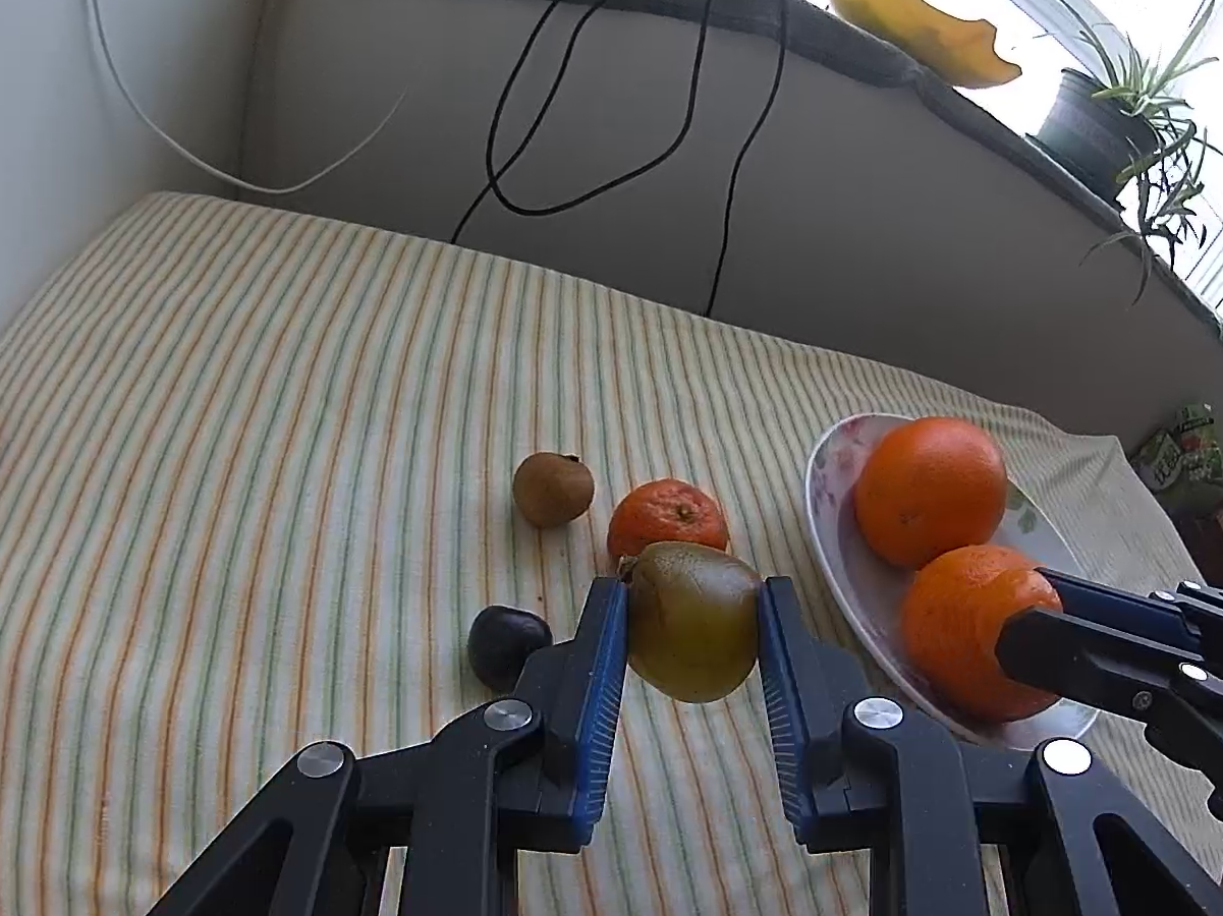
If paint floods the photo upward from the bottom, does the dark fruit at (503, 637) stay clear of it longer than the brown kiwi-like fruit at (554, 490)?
No.
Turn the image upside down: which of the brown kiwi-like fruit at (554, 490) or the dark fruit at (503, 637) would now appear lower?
The brown kiwi-like fruit.
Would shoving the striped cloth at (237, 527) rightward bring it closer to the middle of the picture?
Yes.
